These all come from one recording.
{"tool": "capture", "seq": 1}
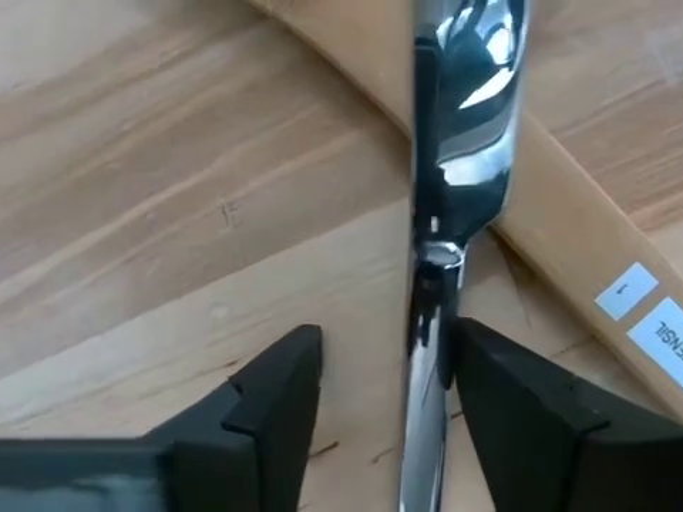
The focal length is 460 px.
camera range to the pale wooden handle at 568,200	4 inches
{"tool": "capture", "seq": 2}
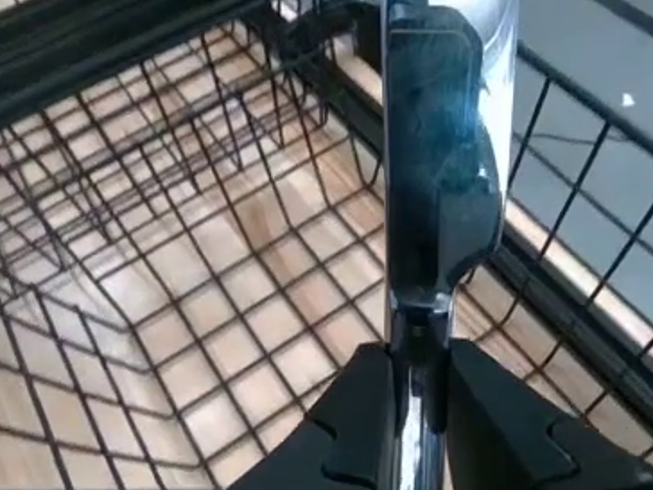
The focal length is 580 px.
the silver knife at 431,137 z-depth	3 inches
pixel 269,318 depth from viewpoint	12 inches
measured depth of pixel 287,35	16 inches
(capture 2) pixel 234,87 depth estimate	16 inches
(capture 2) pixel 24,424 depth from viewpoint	11 inches
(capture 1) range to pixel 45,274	4 inches
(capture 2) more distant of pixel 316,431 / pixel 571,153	Pixel 571,153
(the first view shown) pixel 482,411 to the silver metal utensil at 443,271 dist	1 inch
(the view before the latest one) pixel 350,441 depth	4 inches
